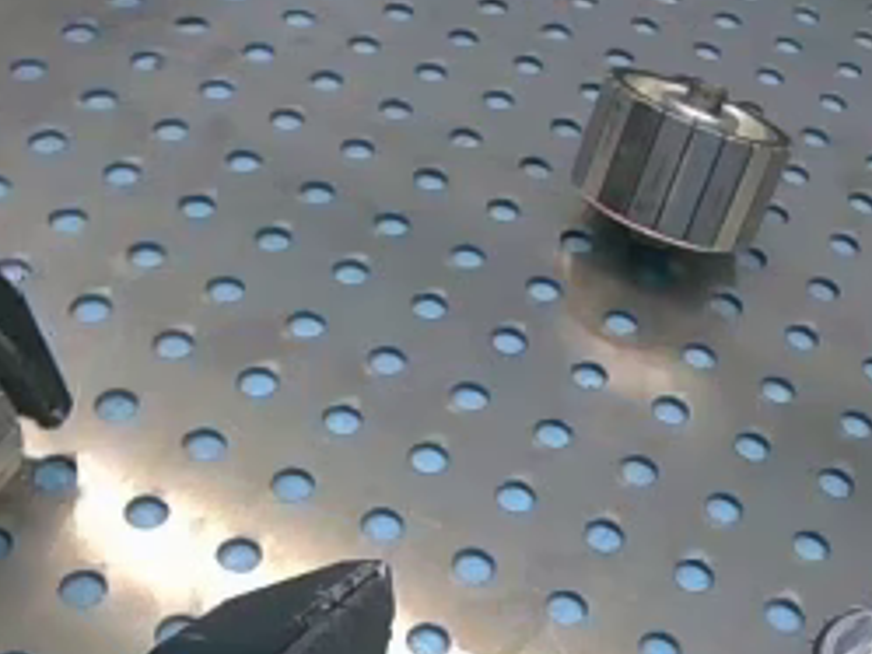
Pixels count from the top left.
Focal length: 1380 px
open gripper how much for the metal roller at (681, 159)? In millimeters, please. 35 mm
